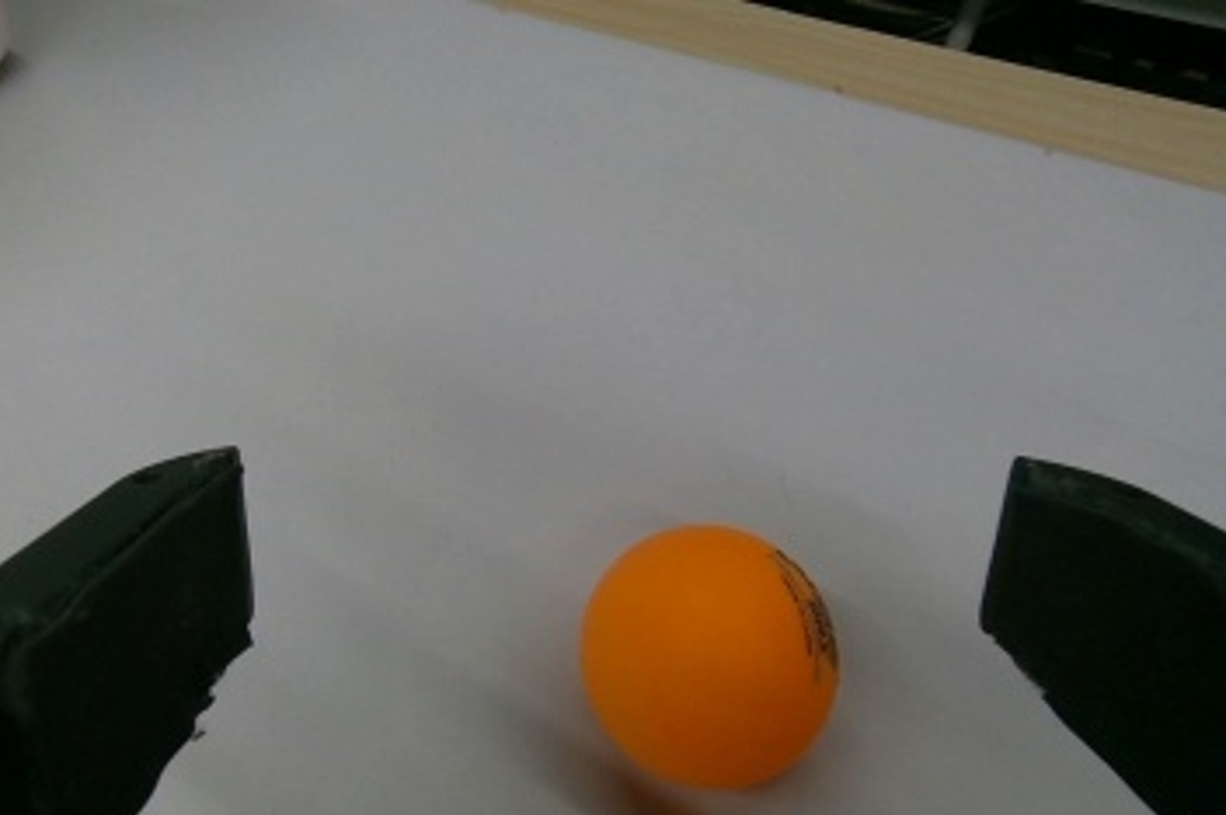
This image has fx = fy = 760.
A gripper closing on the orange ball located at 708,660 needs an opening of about 4 cm.
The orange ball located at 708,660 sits 11 cm from the camera.
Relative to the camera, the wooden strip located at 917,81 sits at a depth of 25 cm.
